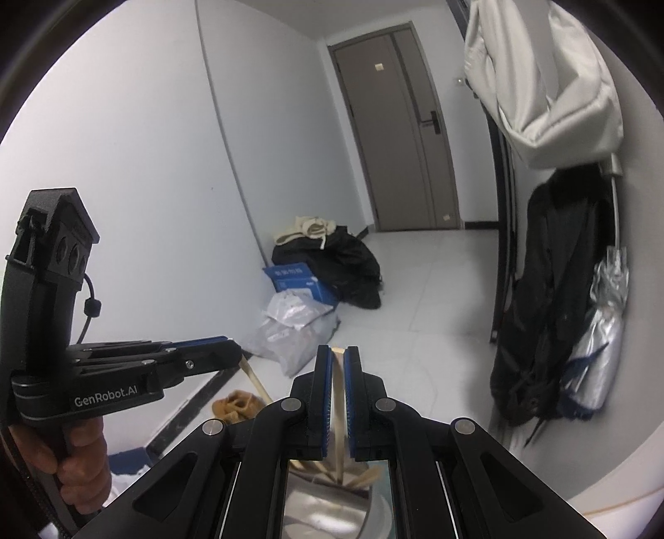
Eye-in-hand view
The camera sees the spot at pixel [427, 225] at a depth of 2.29 m.
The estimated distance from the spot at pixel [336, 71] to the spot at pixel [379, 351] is 2.40 m.
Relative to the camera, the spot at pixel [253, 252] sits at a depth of 1.29 m.
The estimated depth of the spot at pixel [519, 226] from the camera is 0.84 m.
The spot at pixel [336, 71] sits 1.76 m from the camera.
